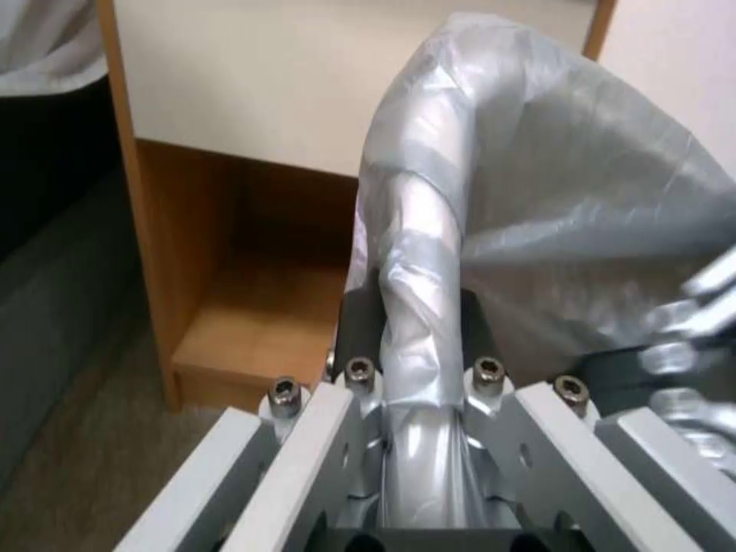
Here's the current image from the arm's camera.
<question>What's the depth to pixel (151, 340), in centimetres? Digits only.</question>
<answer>54.0</answer>
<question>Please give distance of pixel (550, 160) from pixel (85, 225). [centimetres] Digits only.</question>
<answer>53.6</answer>
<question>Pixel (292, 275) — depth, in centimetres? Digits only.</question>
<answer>57.8</answer>
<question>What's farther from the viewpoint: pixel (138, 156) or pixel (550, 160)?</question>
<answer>pixel (138, 156)</answer>
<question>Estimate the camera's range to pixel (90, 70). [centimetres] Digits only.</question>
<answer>33.8</answer>
